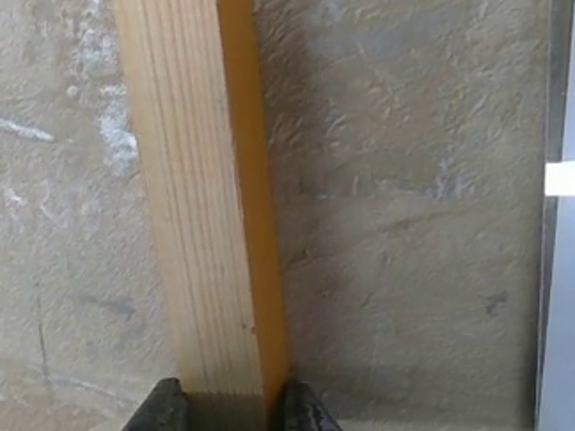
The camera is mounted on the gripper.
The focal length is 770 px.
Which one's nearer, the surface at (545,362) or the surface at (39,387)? the surface at (545,362)
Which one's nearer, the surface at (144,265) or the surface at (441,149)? the surface at (441,149)
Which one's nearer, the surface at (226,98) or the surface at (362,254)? the surface at (226,98)
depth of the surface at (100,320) 15.1cm
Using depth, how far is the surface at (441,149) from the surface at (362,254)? 2.3cm
